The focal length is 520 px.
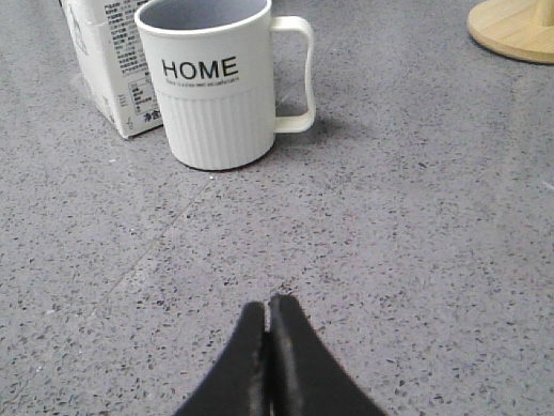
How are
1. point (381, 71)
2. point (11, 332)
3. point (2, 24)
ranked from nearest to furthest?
point (11, 332)
point (381, 71)
point (2, 24)

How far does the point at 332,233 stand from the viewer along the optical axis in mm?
287

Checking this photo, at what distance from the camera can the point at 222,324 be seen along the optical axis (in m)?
0.244

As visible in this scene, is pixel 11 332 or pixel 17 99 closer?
pixel 11 332

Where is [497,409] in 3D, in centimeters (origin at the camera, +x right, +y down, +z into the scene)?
(8.5, 7.7, 20.5)

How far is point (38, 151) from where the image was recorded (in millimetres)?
381

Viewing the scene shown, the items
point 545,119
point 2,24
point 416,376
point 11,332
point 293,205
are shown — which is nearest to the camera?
point 416,376

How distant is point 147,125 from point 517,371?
0.937 ft

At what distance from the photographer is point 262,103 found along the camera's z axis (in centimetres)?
31.9

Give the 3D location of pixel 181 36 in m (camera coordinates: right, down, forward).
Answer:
(-0.050, -0.089, 0.271)

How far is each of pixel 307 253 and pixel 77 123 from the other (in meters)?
0.238

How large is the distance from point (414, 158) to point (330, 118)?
78mm

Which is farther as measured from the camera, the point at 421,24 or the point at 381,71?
the point at 421,24

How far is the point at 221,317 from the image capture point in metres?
0.247

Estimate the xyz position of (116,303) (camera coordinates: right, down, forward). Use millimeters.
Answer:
(-79, 47, 259)

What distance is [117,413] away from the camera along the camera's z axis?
8.39 inches

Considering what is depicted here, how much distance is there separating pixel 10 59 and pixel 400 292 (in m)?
0.479

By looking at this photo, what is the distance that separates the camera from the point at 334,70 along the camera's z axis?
0.450 m

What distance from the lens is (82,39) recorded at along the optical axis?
1.173ft

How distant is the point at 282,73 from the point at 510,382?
31.1 centimetres

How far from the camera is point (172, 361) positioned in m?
0.230

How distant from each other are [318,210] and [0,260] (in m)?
0.180

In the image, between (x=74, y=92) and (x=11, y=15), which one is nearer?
(x=74, y=92)
